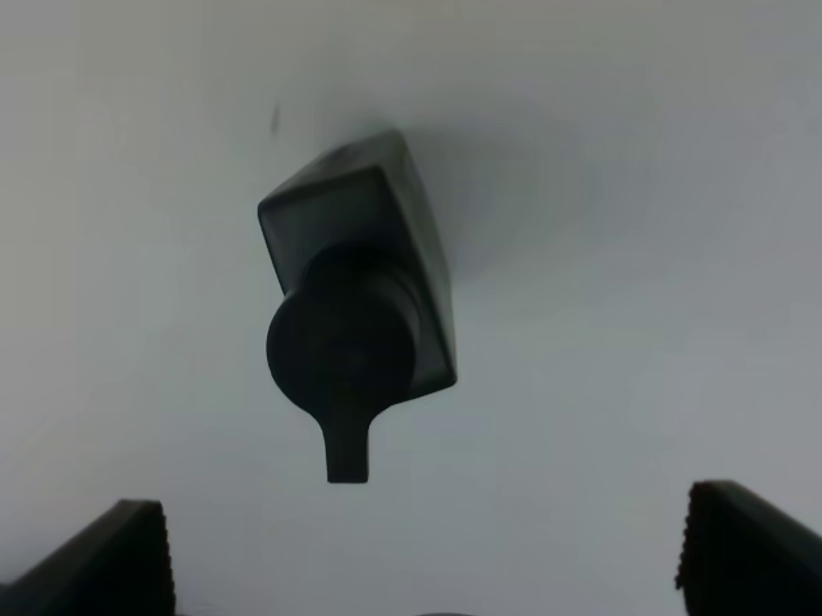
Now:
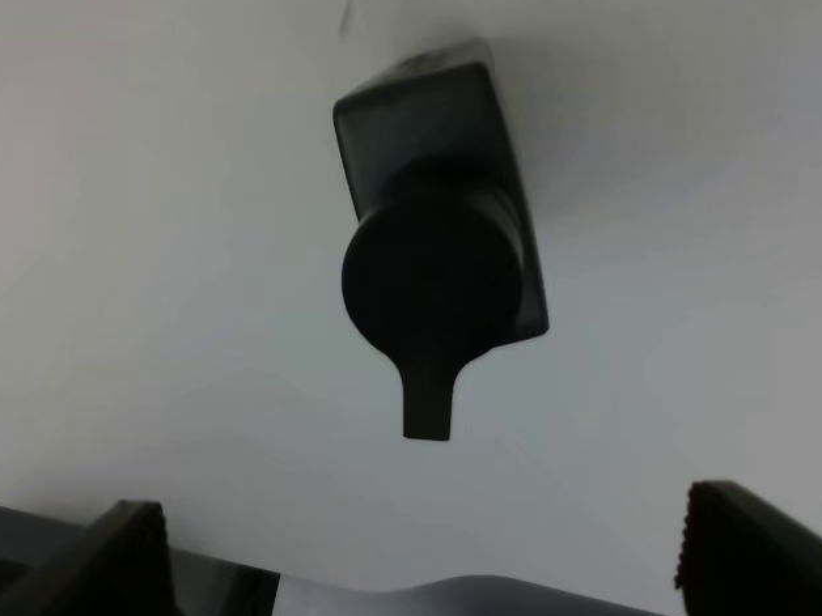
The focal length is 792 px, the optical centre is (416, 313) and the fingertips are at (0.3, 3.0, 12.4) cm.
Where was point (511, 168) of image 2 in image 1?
[411, 250]
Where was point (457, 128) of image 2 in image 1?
[362, 220]
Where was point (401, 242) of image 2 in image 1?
[312, 321]
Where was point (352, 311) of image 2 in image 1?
[277, 380]
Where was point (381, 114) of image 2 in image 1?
[298, 211]
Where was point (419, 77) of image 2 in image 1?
[328, 179]
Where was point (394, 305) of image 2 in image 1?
[311, 372]
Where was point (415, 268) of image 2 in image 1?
[326, 342]
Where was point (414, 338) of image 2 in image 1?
[330, 398]
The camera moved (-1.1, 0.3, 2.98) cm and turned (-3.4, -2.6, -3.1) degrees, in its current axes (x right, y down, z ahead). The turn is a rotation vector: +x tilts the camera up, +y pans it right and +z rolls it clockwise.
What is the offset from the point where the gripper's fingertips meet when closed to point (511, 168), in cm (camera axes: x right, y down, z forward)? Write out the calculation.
Same point in image 1: (411, 250)
Lens distortion: small
With the camera's turn undone = (411, 250) rotated by (3.4, 2.6, 3.1) degrees = (452, 203)
Shift in x = 452 - 511 = -59 px
Pixels from centre = 452 - 416 = 36 px
Depth = (focal length × move right - pixels from centre × move ahead) / shift = (792 × (-1.1) - 36 × 2.98) / (-59) = (-871.2 - 107.28) / (-59) = -978.48 / (-59) = 16.6 cm
Right of the camera = (x - centre x) × depth / focal length = (511 - 416) × 16.6 / 792 = 2.0 cm
Down from the camera = (y - centre y) × depth / focal length = (168 - 313) × 16.6 / 792 = -3.0 cm
From the fingertips = (right, down, depth) - fingertips = (2.0, -3.0, 16.6) - (0.3, 3.0, 12.4) = (1.7, -6.0, 4.2) cm
If I closed now, would that point be between the fingertips? no
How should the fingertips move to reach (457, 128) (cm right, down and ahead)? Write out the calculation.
Same point in image 1: (362, 220)
Lens distortion: small
With the camera's turn undone = (362, 220) rotated by (3.4, 2.6, 3.1) degrees = (404, 170)
Shift in x = 404 - 457 = -53 px
Pixels from centre = 404 - 416 = -12 px
Depth = (focal length × move right - pixels from centre × move ahead) / shift = (792 × (-1.1) - (-12) × 2.98) / (-53) = (-871.2 - (-35.76)) / (-53) = -835.44 / (-53) = 15.8 cm
Right of the camera = (x - centre x) × depth / focal length = (457 - 416) × 15.8 / 792 = 0.8 cm
Down from the camera = (y - centre y) × depth / focal length = (128 - 313) × 15.8 / 792 = -3.7 cm
From the fingertips = (right, down, depth) - fingertips = (0.8, -3.7, 15.8) - (0.3, 3.0, 12.4) = (0.5, -6.7, 3.4) cm
If I closed now, would that point be between the fingertips? no
